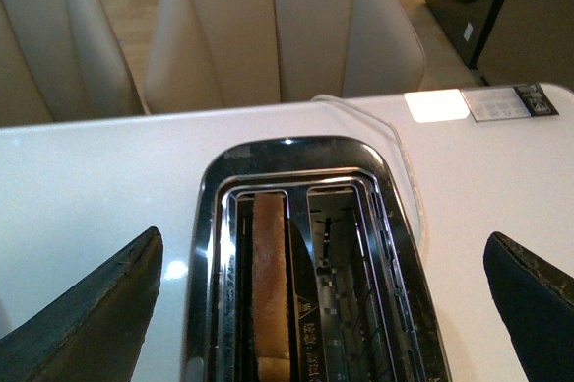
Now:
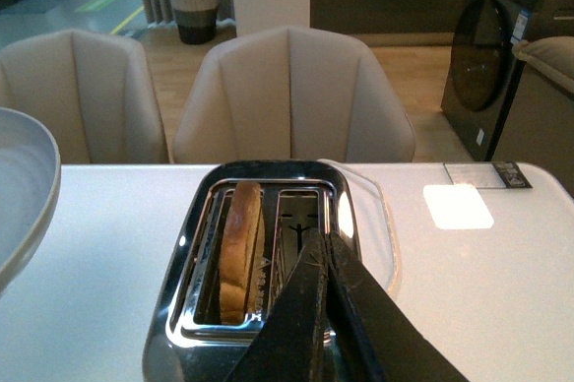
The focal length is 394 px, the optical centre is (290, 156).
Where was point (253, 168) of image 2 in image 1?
[266, 157]
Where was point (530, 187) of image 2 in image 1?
[556, 114]
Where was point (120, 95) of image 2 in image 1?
[67, 29]
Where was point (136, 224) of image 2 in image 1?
[119, 199]
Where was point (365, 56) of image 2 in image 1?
out of view
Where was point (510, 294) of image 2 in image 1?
[545, 246]
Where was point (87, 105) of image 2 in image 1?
[27, 44]
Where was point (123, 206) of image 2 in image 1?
[99, 176]
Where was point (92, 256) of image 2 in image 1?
[75, 245]
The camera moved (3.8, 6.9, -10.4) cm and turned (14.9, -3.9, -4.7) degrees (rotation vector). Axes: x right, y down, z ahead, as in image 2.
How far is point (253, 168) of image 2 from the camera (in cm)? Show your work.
Match in image 1: (266, 157)
Lens distortion: small
With the camera's turn undone = (266, 157) rotated by (-14.9, 3.9, 4.7) degrees = (288, 261)
Shift in y = 261 − 168 = 93 px
Pixels from centre = 261 − 156 = 105 px
Depth = (focal length × move down − pixels from centre × move ahead) ÷ shift = (394 × 6.9 − 105 × (-10.4)) ÷ 93 = (2718.6 − (-1092)) ÷ 93 = 3810.6 ÷ 93 = 41.0 cm
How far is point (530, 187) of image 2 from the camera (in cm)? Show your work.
Match in image 1: (556, 114)
Lens distortion: small
With the camera's turn undone = (556, 114) rotated by (-14.9, 3.9, 4.7) degrees = (600, 242)
Shift in x = 600 − 530 = 70 px
Pixels from centre = 600 − 290 = 310 px
Depth = (focal length × move right − pixels from centre × move ahead) ÷ shift = (394 × 3.8 − 310 × (-10.4)) ÷ 70 = (1497.2 − (-3224)) ÷ 70 = 4721.2 ÷ 70 = 67.4 cm
